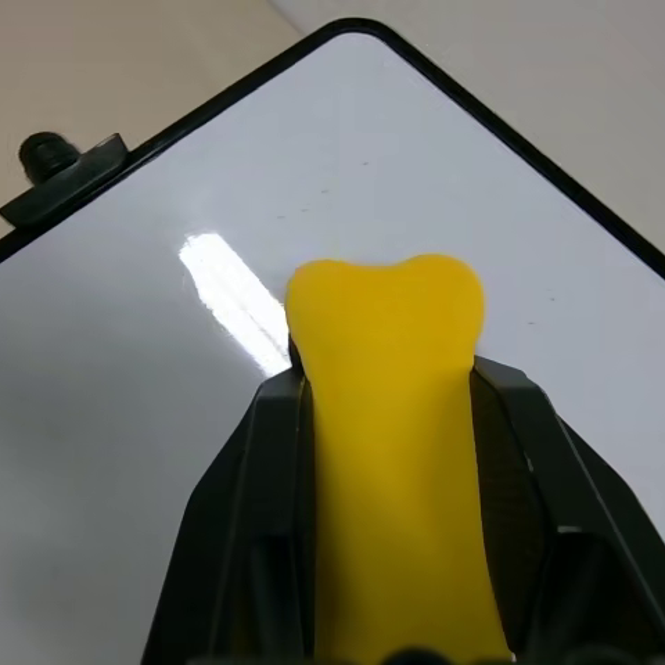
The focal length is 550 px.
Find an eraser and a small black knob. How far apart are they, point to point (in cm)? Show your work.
Eraser: pixel (394, 459), depth: about 8.7 cm
Small black knob: pixel (50, 155), depth: about 12.2 cm
Offset across the image: about 9.5 cm
Depth offset = 12.2 - 8.7 = 3.5 cm
Total distance = sqrt(offset across the image^2 + depth offset^2) = sqrt(9.5^2 + 3.5^2) = 10.1 cm
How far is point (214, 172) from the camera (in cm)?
12.4
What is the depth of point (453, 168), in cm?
12.4
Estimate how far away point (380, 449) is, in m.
0.09
